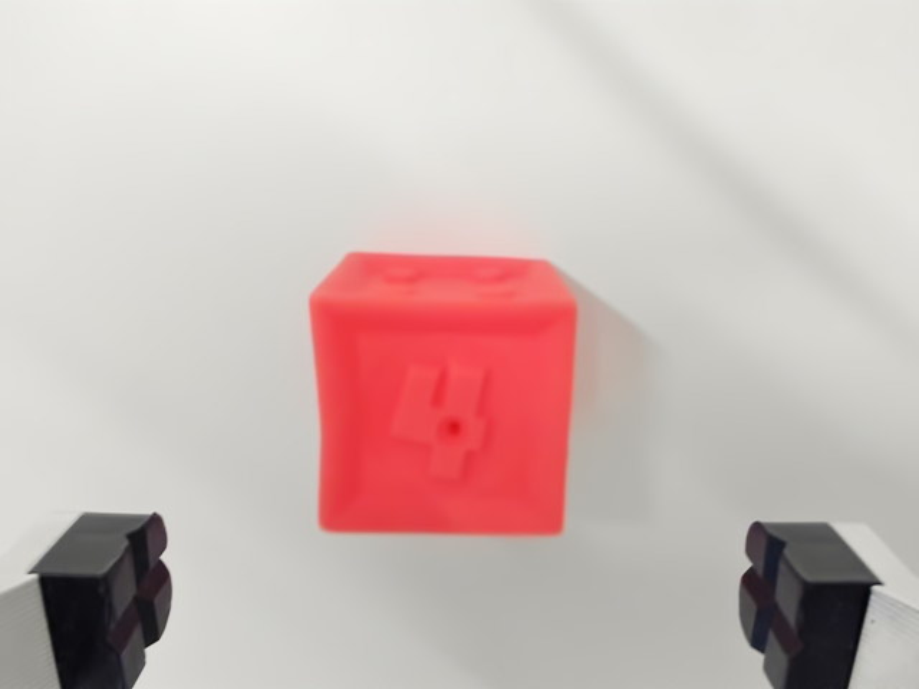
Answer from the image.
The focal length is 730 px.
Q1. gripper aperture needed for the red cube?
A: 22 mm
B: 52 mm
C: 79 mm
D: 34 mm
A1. B

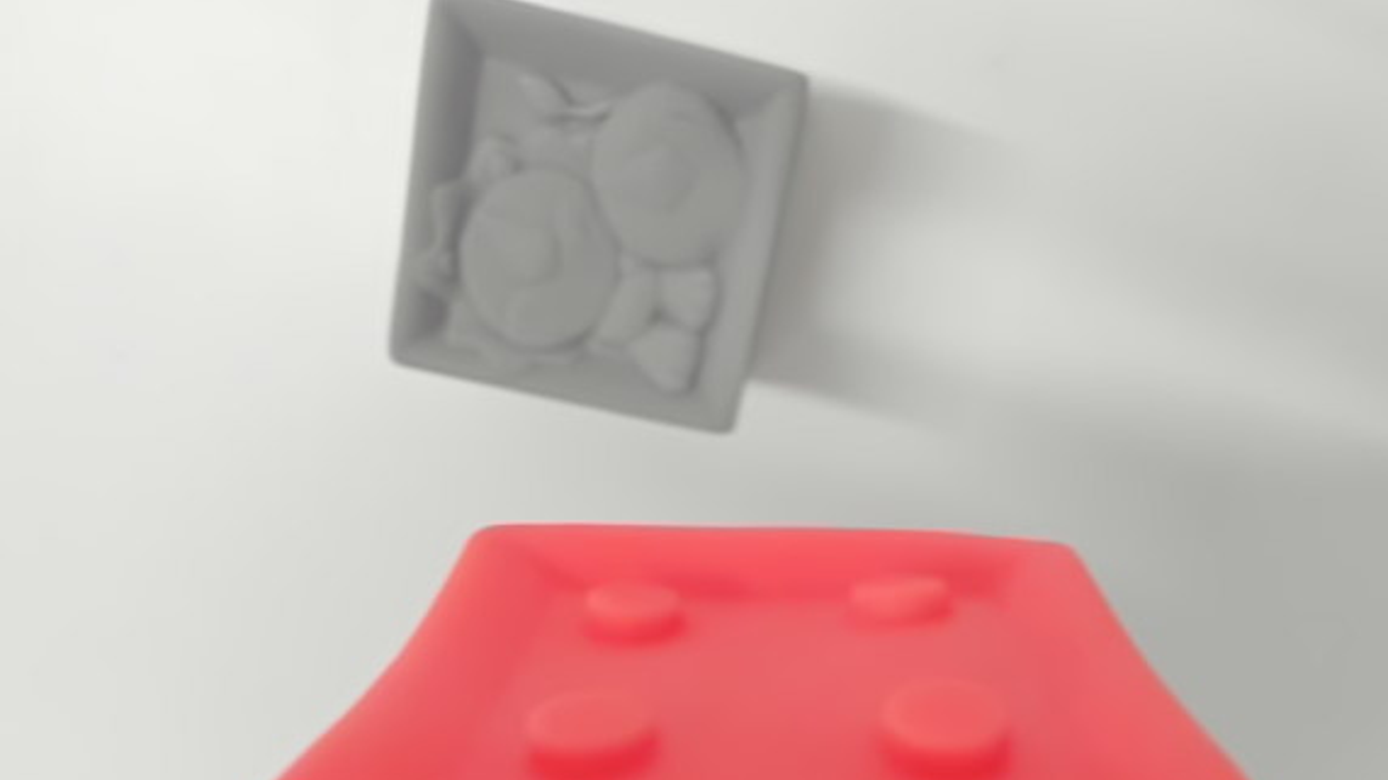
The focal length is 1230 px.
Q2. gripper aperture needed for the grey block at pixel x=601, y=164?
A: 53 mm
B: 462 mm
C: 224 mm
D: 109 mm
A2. A

